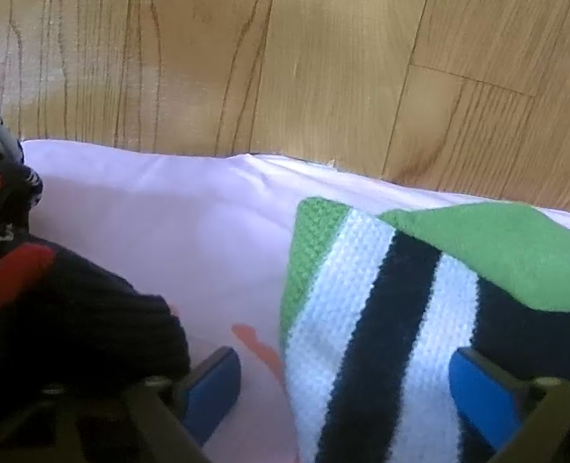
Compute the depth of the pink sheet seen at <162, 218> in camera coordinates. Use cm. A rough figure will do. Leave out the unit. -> 23
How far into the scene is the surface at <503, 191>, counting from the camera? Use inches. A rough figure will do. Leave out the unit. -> 12
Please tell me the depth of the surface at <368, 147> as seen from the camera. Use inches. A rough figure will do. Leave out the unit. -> 12
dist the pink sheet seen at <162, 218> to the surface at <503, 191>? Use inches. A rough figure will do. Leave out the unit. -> 9
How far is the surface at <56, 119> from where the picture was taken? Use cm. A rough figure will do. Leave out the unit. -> 30
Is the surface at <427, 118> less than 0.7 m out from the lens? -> yes
